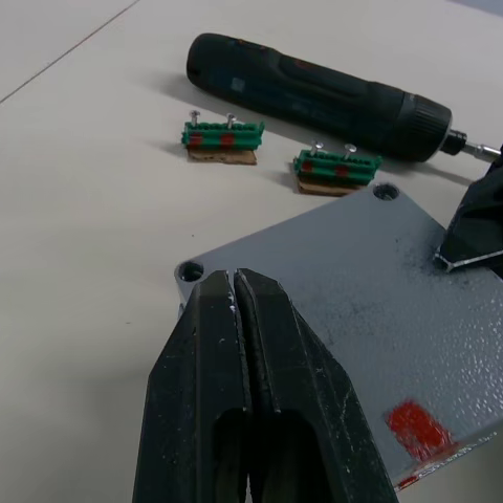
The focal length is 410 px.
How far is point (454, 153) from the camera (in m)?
0.264
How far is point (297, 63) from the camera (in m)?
0.265
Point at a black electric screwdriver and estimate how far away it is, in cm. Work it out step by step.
Pixel: (386, 119)
Opposite edges: (334, 134), (352, 76)
Apparent size = sqrt((352 - 334)^2 + (134 - 76)^2) = 61 px
True size: about 3.7 cm
Distance = focal length * true size / apparent size = 410 * 3.7 / 61 = 24.9 cm
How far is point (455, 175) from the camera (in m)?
0.278
